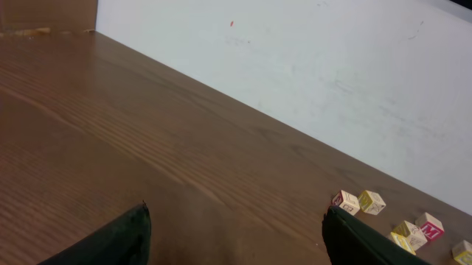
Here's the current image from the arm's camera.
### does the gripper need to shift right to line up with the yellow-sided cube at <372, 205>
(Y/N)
Y.

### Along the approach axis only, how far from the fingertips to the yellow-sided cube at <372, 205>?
9.8 inches.

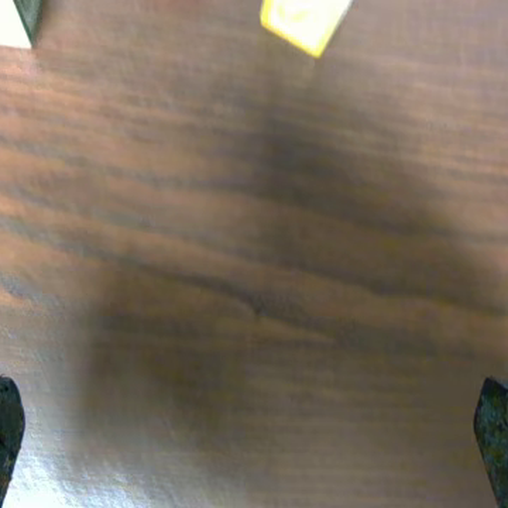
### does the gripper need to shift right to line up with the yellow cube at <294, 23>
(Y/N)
Y.

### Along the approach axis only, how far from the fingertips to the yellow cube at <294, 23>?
5.4 inches.

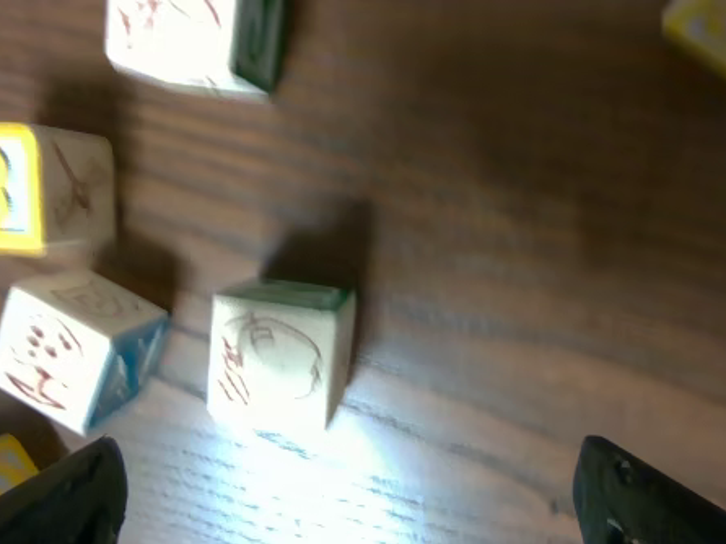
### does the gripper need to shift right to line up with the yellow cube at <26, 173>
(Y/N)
N.

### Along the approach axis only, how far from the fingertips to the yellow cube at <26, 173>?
2.2 inches.

